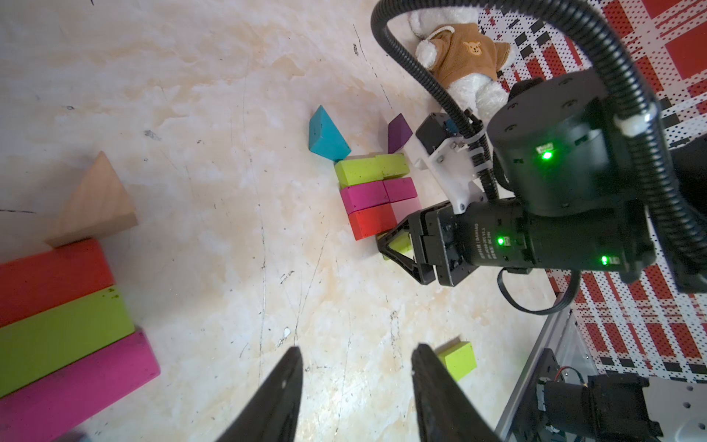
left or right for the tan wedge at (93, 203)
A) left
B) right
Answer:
A
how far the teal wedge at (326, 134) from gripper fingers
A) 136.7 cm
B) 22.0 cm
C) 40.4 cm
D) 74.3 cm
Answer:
B
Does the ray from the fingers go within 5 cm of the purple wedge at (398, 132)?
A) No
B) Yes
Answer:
A
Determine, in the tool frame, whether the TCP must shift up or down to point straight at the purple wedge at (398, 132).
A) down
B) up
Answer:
B
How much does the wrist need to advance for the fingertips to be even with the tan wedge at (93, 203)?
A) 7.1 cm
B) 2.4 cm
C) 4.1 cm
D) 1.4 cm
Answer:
A
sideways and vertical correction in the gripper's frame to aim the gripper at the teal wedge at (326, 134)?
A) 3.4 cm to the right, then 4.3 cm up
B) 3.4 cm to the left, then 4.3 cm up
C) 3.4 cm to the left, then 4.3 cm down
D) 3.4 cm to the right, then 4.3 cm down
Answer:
B
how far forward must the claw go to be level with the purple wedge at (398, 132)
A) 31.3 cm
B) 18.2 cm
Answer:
A
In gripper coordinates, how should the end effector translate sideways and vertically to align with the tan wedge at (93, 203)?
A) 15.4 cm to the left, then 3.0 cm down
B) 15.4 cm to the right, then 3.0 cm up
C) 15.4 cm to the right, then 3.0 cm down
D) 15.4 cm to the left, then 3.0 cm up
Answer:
D
